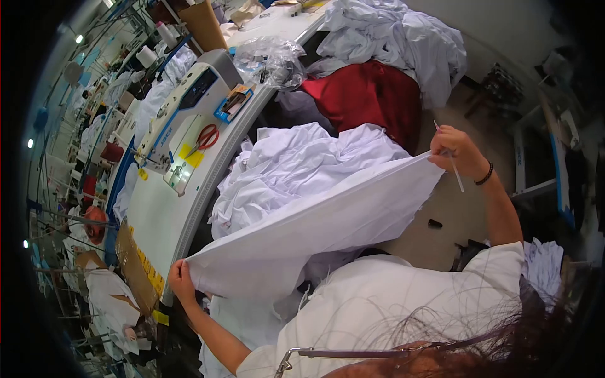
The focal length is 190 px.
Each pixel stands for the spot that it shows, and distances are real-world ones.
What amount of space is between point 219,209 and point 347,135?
585 millimetres

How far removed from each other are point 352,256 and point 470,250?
0.955 meters

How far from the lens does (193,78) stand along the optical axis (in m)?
0.495

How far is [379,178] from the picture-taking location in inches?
11.93

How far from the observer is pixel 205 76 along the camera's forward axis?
52.1 centimetres

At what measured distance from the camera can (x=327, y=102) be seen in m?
0.858

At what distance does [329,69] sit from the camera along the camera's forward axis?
88.5cm

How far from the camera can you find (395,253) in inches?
45.73

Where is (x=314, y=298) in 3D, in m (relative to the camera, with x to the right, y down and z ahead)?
(-0.005, 0.234, 0.362)

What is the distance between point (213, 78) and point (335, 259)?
0.801 meters

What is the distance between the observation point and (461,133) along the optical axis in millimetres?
233

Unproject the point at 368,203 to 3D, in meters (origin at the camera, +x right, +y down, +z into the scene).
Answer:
(0.105, 0.034, 0.384)

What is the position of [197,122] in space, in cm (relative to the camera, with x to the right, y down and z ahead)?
(-52.1, -28.3, 70.0)

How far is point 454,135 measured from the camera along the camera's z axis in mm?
233

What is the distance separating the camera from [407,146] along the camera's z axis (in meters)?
0.957

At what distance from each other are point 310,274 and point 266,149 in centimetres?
46.1

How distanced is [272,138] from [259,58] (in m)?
0.466

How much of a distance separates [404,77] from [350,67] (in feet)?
0.903
